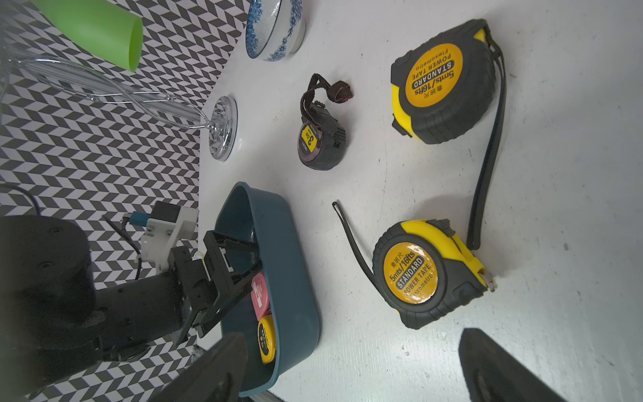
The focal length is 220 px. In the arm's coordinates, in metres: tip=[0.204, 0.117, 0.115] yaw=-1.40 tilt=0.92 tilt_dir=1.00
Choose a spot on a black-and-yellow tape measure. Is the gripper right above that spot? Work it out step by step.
Black-and-yellow tape measure: at (417, 274)
Where the gripper would land: (423, 303)
Offset right in the picture ≈ -0.002 m
Offset up in the picture ≈ 0.017 m
Picture right, in the arm's axes = (cos(yaw), sin(yaw)) = (cos(-1.40), sin(-1.40)) = (0.170, -0.985)
Picture up, in the arm's axes = (-sin(yaw), cos(yaw)) = (0.985, 0.170)
Move = offset right × picture right + offset up × picture up = -0.002 × (0.170, -0.985) + 0.017 × (0.985, 0.170) = (0.016, 0.005) m
Target = tip + move = (0.204, 0.117) + (0.016, 0.005) = (0.220, 0.122) m
Length of the move = √(0.016² + 0.005²) = 0.017 m
Lined up (within 0.02 m)? 0.017 < 0.02, so yes
